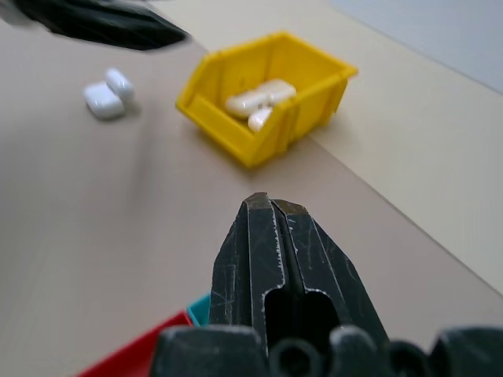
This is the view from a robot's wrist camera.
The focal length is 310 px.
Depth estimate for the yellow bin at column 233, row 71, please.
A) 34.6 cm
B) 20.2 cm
A
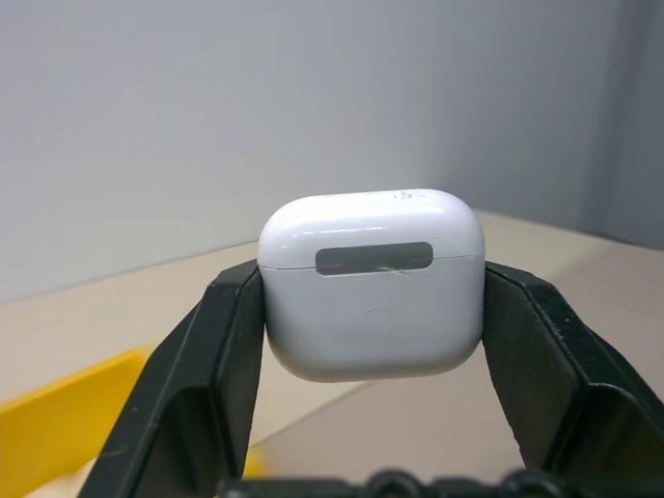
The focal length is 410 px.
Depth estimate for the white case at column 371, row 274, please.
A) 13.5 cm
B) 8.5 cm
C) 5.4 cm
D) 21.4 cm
B
